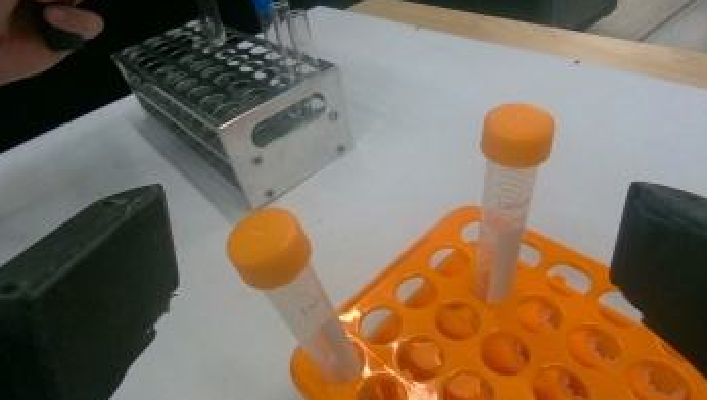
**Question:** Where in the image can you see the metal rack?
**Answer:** column 236, row 101

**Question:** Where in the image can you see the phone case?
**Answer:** This image doesn't seem to have a phone case in it.

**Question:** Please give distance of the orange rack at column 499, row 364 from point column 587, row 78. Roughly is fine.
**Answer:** 310 mm

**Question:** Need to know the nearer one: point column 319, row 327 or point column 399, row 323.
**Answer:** point column 319, row 327

